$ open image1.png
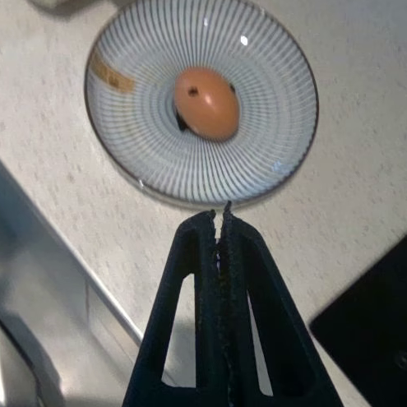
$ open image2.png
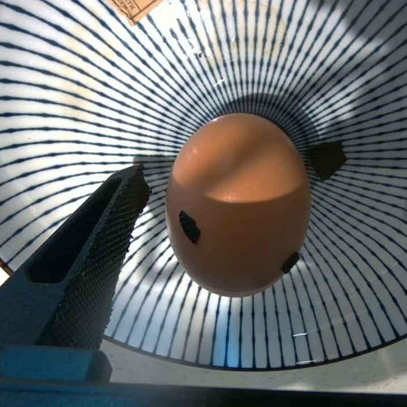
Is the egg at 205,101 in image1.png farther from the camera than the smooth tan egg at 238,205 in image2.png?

yes

